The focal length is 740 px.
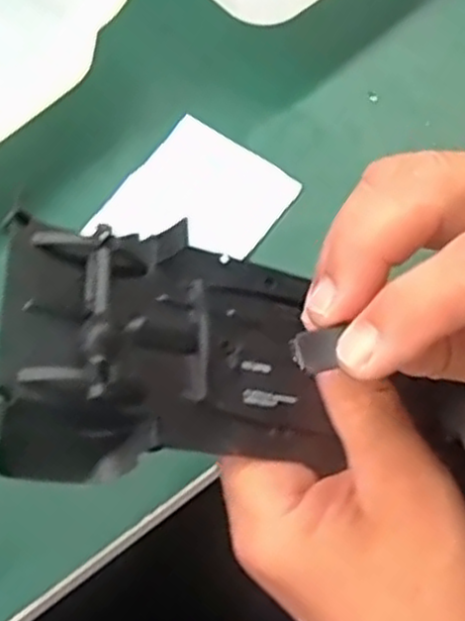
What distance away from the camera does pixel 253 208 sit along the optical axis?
35.2 centimetres

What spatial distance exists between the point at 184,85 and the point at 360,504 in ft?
0.79

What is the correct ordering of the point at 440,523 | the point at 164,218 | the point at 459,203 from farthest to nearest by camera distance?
the point at 164,218 → the point at 440,523 → the point at 459,203

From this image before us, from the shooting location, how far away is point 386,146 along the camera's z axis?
37.2 cm

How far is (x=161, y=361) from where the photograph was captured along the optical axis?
0.725ft

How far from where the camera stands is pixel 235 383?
0.23 metres

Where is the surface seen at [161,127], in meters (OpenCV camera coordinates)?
(-0.036, -0.093, 0.375)

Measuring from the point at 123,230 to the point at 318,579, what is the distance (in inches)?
7.63

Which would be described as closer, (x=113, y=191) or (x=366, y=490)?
(x=366, y=490)

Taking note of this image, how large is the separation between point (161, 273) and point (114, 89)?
0.592 ft

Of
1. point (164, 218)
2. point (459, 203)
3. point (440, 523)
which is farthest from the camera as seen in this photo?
point (164, 218)

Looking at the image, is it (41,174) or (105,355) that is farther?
(41,174)

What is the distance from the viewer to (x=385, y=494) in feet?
0.71

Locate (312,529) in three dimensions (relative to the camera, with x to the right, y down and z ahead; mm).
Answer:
(23, 62, 216)

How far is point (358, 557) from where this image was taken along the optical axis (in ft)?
0.69

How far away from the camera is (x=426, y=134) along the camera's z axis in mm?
375

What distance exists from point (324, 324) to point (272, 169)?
0.18m

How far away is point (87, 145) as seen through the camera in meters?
0.37

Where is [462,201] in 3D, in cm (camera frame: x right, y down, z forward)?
(5.9, -2.8, 18.3)

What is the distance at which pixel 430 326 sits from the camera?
6.94 inches

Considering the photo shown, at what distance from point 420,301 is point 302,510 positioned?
7.8 cm

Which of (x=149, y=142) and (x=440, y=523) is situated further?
(x=149, y=142)

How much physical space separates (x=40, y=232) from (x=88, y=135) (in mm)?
177
